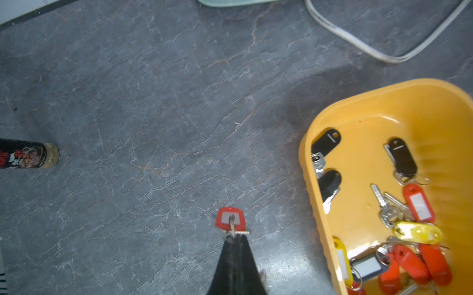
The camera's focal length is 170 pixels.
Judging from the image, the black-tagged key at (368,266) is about 45 mm long.
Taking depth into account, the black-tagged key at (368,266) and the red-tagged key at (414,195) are 103 mm apart.
